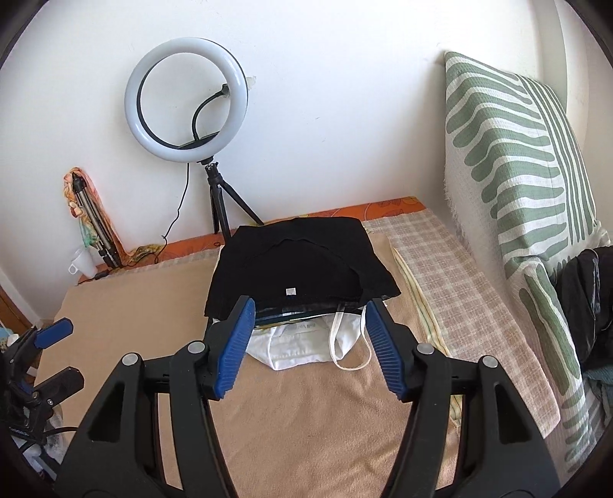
Does pixel (417,120) or the white garment seen at (299,345) sit farther from the camera?
Answer: pixel (417,120)
In this picture, how far from the camera is the folded black garment seen at (299,268) (millimetres)?
Answer: 333
how far away is pixel (362,392) from the camera in this shot
I need it in millimetres.
Answer: 241
